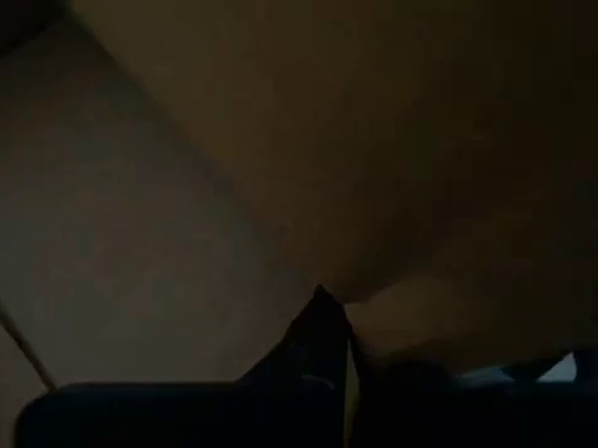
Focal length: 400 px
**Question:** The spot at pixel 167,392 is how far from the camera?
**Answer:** 1.4in

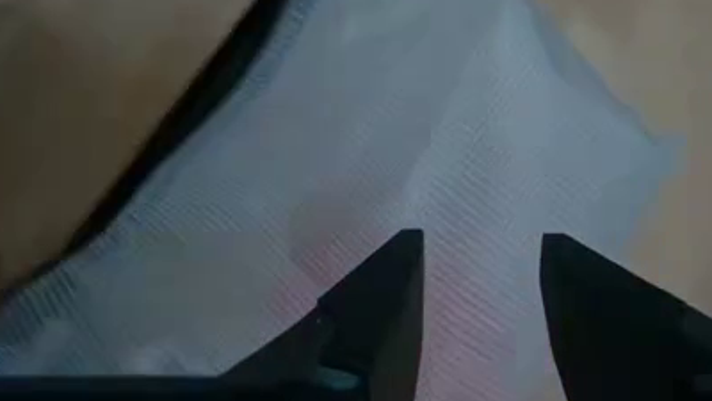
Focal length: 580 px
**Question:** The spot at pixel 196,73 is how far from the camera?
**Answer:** 13.1in

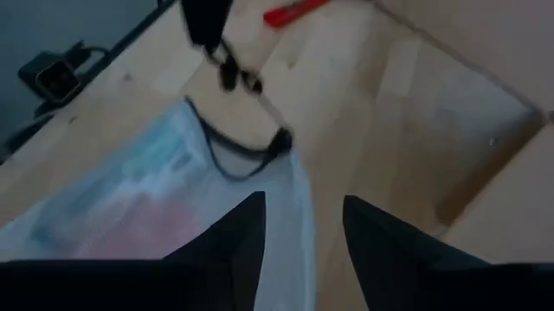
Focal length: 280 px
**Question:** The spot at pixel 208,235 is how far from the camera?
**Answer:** 2.7in

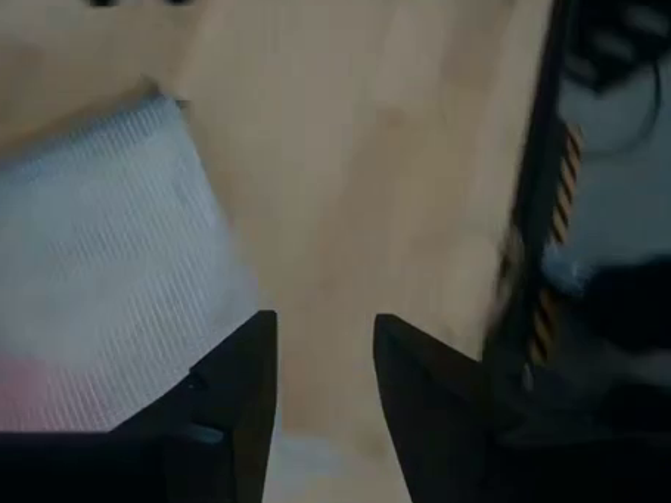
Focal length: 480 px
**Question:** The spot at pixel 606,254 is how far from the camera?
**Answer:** 14.0in

